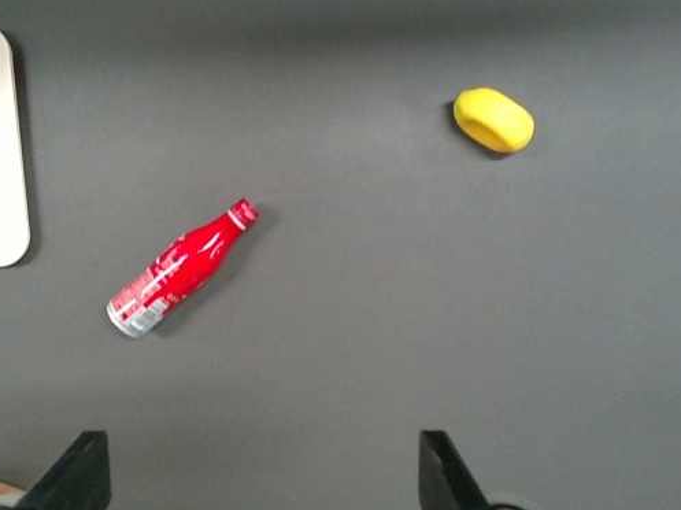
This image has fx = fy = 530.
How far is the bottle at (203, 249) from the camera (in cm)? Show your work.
Actual span ~ 18.7 cm
Endpoints: (117, 327), (251, 206)
Apparent span = sqrt((251 - 117)**2 + (327 - 206)**2) = 181 px
Depth = focal length * actual span / apparent span = 530 * 18.7 / 181 = 54.8 cm
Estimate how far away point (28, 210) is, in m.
0.596
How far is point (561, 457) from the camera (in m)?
0.593
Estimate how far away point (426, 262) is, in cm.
58.7
